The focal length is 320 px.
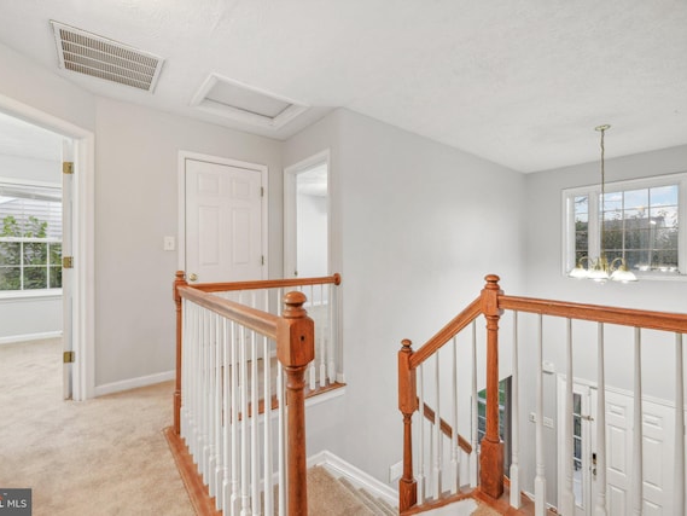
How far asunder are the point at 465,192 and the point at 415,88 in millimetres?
1906

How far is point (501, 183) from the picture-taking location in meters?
4.73

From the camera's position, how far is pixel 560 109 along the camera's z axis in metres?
2.93

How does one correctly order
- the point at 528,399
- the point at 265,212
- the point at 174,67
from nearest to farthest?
1. the point at 174,67
2. the point at 265,212
3. the point at 528,399

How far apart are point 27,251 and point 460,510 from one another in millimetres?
5616

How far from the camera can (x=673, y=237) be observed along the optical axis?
4073 mm

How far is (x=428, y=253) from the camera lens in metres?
3.61

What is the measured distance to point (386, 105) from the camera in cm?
281

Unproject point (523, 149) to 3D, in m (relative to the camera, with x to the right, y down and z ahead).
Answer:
(2.20, -1.34, 4.04)

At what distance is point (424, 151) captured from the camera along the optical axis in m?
3.57

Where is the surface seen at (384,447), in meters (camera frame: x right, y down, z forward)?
(0.38, 1.75, 3.00)

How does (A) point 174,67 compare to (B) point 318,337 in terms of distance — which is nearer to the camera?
(A) point 174,67

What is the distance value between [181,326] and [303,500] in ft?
4.83

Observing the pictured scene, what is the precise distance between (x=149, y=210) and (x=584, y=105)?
3.89 metres

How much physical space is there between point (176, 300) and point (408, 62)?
219 cm

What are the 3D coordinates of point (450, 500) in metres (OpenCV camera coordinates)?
(0.55, 1.25, 1.68)

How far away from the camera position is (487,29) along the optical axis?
189 centimetres

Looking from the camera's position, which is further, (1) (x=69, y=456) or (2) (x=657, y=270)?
(2) (x=657, y=270)

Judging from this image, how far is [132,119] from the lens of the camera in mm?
2684

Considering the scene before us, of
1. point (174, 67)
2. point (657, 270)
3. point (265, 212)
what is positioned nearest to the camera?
point (174, 67)

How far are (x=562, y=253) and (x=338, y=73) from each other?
4317mm

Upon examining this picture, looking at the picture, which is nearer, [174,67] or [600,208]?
[174,67]

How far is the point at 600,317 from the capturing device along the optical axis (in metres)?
1.24
